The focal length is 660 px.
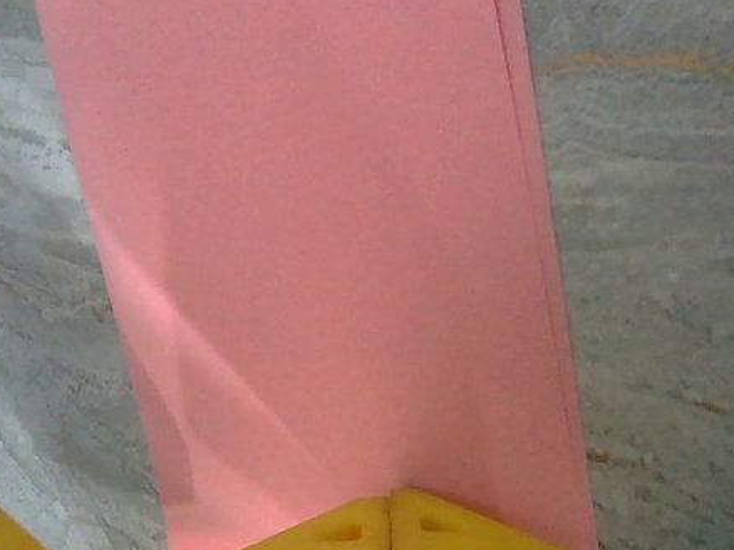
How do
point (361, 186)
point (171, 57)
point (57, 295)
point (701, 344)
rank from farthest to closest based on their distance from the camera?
point (57, 295) > point (171, 57) > point (361, 186) > point (701, 344)

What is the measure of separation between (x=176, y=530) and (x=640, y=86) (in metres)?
0.12

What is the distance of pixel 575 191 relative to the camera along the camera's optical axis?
68 mm

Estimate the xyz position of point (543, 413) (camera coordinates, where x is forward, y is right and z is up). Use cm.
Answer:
(7.6, 2.1, -1.6)

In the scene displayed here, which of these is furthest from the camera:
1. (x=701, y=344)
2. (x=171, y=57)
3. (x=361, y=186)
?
(x=171, y=57)

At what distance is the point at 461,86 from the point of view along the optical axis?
7.4 cm

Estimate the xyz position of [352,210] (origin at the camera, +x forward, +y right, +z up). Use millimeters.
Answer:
(88, -2, 9)

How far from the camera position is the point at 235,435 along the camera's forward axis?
0.385 feet

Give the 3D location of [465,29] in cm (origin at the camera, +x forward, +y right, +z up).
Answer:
(7.3, 1.1, 2.7)

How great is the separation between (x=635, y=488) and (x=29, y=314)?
0.15 m

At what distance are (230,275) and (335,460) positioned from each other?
0.03 m

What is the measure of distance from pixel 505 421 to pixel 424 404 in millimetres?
12

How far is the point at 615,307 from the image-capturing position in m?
0.07

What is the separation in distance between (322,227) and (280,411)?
34mm

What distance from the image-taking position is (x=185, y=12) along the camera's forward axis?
103 mm

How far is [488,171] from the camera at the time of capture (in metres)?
0.07

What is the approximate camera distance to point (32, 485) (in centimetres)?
19.0

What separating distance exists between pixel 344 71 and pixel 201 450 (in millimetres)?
78

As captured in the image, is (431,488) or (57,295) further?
(57,295)

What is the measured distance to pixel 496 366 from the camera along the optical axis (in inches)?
3.10

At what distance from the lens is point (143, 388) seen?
136mm

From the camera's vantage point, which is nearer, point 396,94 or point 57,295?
point 396,94

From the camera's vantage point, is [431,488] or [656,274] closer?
[656,274]
